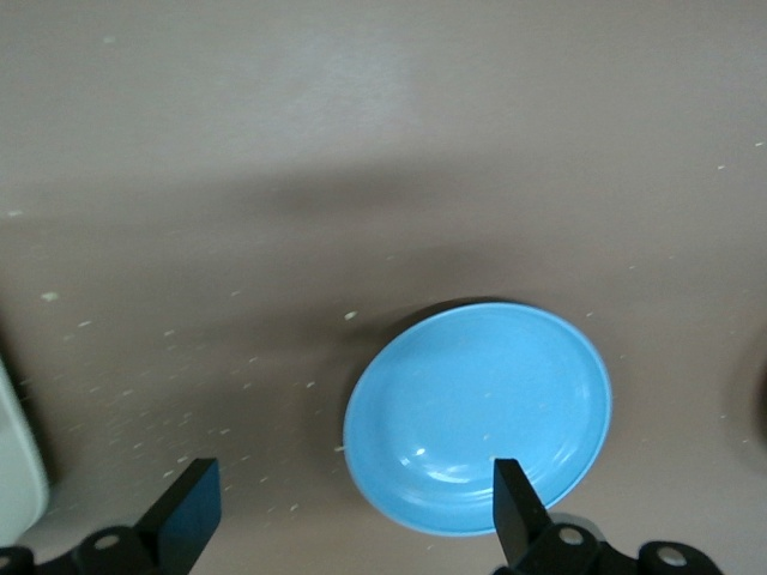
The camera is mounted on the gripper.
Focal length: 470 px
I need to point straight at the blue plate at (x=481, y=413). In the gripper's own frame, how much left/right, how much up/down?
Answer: Right 0.082 m; down 0.048 m.
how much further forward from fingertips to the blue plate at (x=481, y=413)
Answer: 0.190 m.
